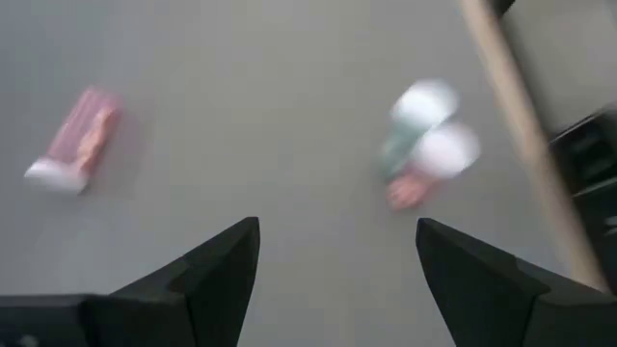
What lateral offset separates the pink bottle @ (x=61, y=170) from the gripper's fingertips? From here, 15 cm to the left.
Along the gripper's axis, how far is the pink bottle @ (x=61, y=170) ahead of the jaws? Estimated 7 cm.
